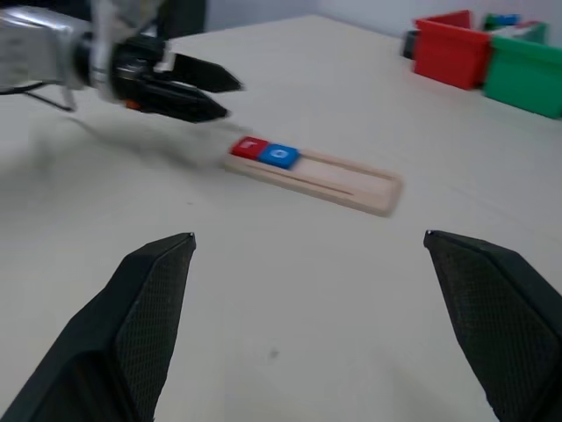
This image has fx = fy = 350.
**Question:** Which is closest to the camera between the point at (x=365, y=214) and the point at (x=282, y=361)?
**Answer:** point at (x=282, y=361)

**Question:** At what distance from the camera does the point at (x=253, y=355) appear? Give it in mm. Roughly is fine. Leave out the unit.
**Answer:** 184

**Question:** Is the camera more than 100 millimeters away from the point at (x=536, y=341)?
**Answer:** Nope.

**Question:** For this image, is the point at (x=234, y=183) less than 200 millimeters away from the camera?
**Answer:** Nope.

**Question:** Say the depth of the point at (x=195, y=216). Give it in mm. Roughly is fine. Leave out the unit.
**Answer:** 277

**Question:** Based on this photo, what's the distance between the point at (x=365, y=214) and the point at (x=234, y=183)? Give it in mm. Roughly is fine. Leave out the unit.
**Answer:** 119

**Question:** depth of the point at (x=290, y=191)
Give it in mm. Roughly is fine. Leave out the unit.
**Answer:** 308

